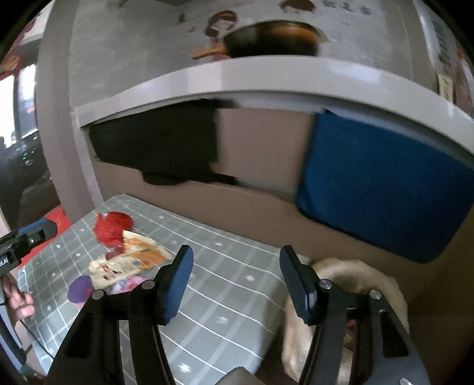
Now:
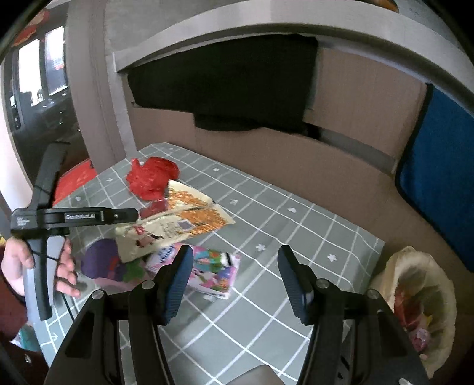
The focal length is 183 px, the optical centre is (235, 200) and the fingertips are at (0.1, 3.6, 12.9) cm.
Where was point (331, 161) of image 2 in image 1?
[242, 200]
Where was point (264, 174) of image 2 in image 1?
[198, 217]
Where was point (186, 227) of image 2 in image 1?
[137, 264]
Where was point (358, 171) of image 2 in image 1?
[264, 205]
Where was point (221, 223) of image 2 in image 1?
[163, 259]
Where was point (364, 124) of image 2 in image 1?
[260, 166]
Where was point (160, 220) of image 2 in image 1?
[119, 260]
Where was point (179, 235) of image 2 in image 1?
[132, 271]
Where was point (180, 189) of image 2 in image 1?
[132, 236]
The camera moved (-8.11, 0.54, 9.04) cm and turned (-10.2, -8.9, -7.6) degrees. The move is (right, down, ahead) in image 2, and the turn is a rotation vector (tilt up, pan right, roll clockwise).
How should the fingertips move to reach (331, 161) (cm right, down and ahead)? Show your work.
Same point in image 1: (242, 200)
Lens distortion: too large to triangulate
Depth ≈ 26.1 cm
Right of the camera ≈ 15.5 cm
Down from the camera ≈ -6.2 cm
From the fingertips = (right, down, depth) - fingertips = (15.5, -6.2, 26.1) - (0.1, 3.6, 12.9) = (15.4, -9.8, 13.2) cm
Between the fingers? no
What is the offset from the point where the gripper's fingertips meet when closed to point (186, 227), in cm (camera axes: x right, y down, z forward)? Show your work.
Same point in image 1: (137, 264)
Lens distortion: too large to triangulate
Depth ≈ 25.0 cm
Right of the camera ≈ -7.0 cm
Down from the camera ≈ 3.8 cm
From the fingertips = (right, down, depth) - fingertips = (-7.0, 3.8, 25.0) - (0.1, 3.6, 12.9) = (-7.1, 0.2, 12.1) cm
Between the fingers? no
